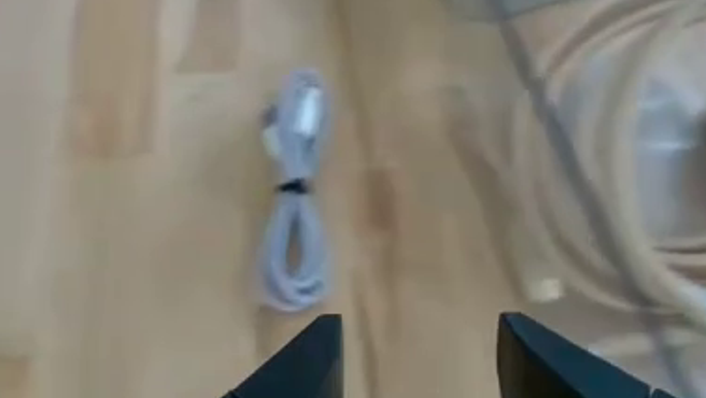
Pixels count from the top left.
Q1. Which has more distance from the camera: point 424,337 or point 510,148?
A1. Point 510,148

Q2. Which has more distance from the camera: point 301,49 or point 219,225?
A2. Point 301,49

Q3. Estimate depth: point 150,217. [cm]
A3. 27.3 centimetres

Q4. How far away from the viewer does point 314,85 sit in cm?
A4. 29.5 centimetres

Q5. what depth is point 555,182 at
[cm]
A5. 29.4 centimetres

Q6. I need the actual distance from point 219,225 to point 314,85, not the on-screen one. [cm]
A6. 8.0 centimetres

